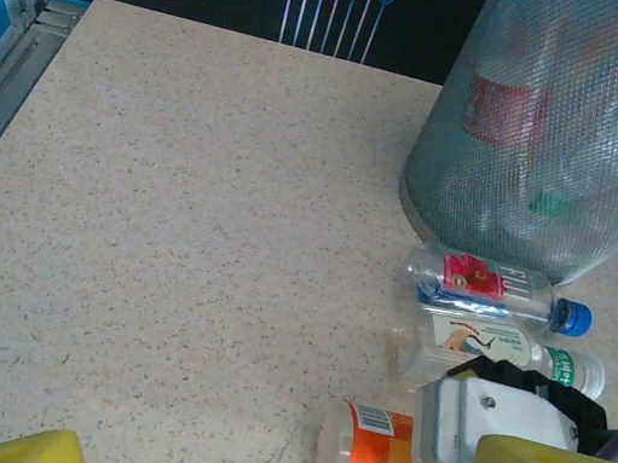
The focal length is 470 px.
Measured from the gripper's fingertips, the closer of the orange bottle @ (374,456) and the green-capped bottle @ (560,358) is the orange bottle.
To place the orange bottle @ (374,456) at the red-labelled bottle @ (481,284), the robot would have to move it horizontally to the right in the image.
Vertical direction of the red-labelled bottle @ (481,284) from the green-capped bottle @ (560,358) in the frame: up
